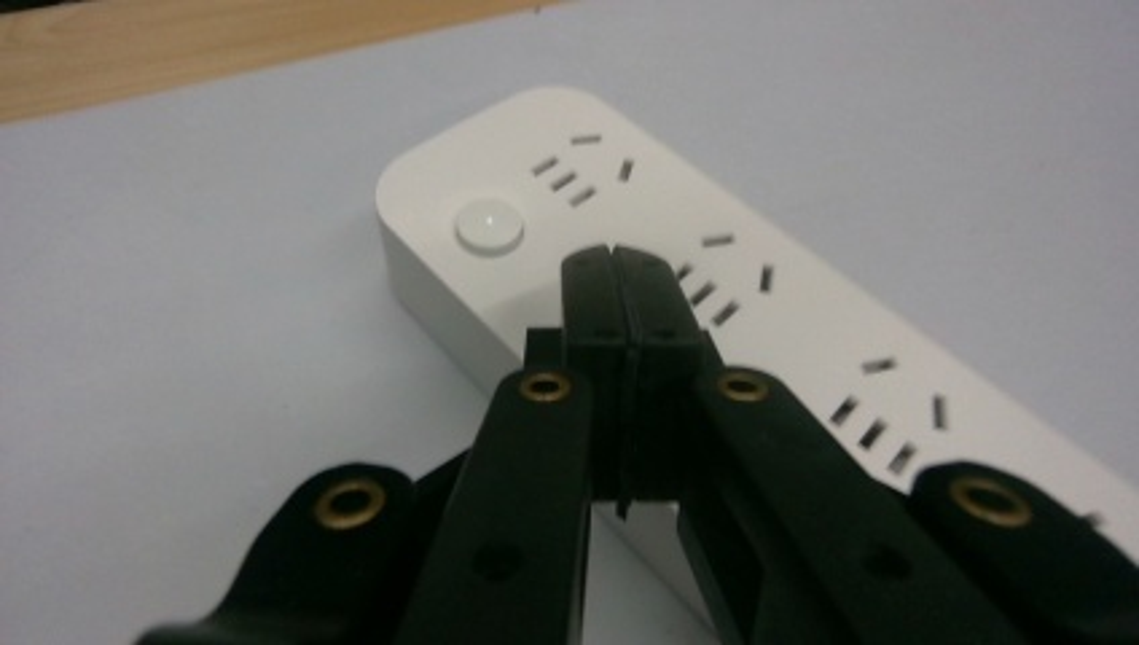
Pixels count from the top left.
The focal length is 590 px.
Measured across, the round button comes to 1.4 cm.
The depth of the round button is 12.6 cm.
